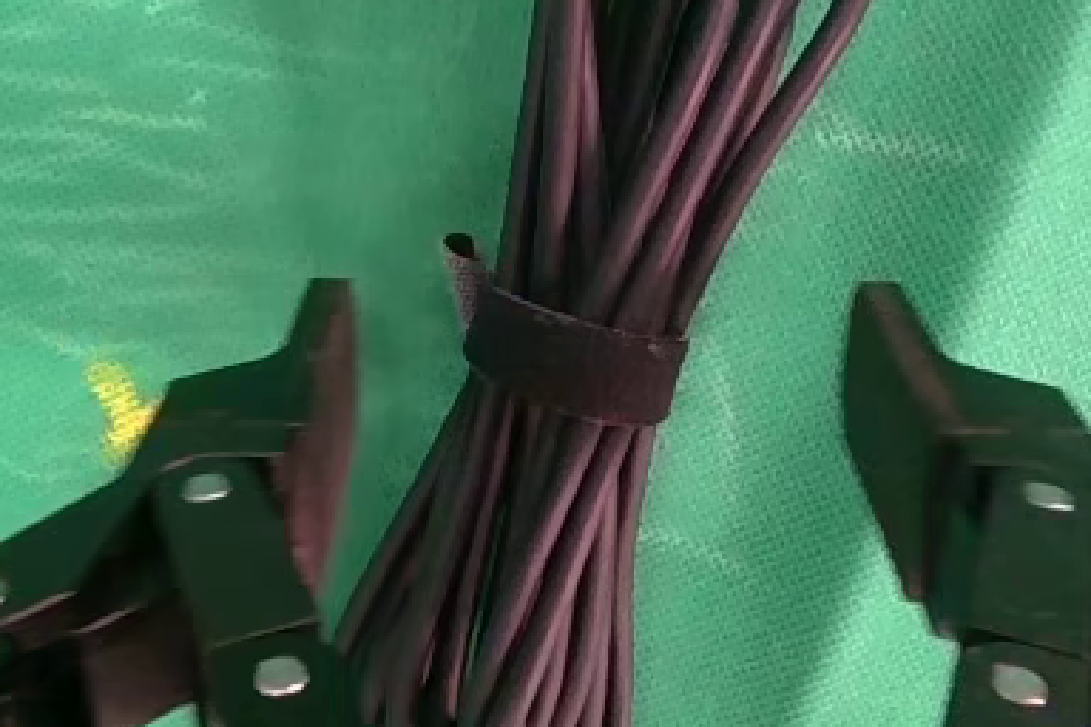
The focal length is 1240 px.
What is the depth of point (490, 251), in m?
0.176
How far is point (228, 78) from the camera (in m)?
0.170
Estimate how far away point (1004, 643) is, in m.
0.097
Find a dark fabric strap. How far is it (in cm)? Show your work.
Pixel: (569, 362)
Edges: (459, 302), (673, 402)
Span in pixels = sqrt((673 - 459)^2 + (402 - 302)^2) = 236 px
Actual span: about 3.0 cm
Depth = focal length * actual span / span in pixels = 1240 * 3.0 / 236 = 15.8 cm
